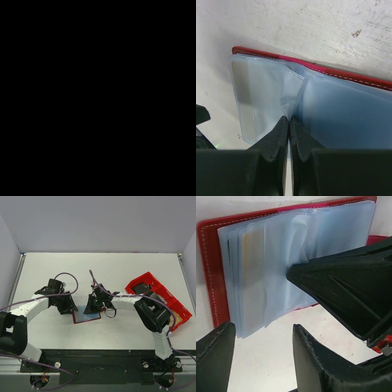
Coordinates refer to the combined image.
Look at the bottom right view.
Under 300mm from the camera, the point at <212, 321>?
yes
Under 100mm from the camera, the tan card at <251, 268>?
no
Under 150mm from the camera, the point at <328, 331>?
no
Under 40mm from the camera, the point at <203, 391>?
no
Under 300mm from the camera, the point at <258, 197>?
yes
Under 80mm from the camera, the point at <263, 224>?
no
